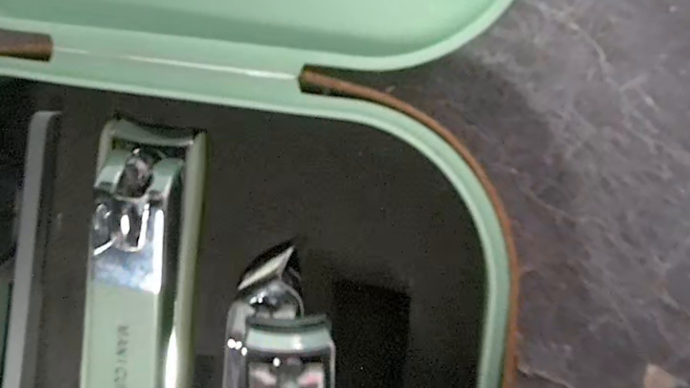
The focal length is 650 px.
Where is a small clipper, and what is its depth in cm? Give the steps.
Position in the image: (144, 219)
Endpoints: (82, 379), (189, 385)
Span in the image = √((189 - 82)² + (385 - 379)²) = 107 px
True span ≈ 1.9 cm
Distance from the camera = focal length · true span / span in the image = 650 · 1.9 / 107 = 11.5 cm
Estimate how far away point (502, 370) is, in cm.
10.0
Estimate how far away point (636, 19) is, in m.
0.104
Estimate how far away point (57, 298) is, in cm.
11.6
